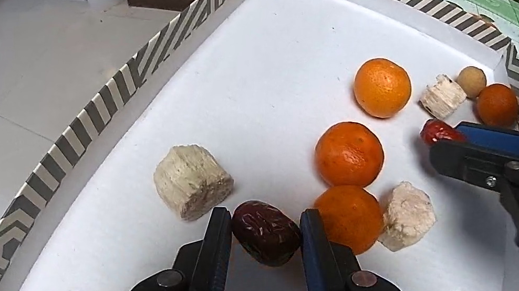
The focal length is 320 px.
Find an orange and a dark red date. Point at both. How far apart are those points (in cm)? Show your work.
Orange: pixel (347, 217), depth ≈ 12.2 cm
Dark red date: pixel (266, 239), depth ≈ 11.1 cm
Gap in the image plane ≈ 3.2 cm
Depth gap = 12.2 - 11.1 = 1.1 cm
Total distance = sqrt(gap in the image plane^2 + depth gap^2) = sqrt(3.2^2 + 1.1^2) = 3.4 cm
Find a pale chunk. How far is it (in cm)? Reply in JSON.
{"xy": [194, 181], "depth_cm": 12.2}
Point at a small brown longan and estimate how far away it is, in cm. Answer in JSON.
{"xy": [472, 81], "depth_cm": 19.2}
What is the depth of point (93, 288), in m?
0.117
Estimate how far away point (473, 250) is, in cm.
14.0
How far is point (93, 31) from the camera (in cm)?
144.3
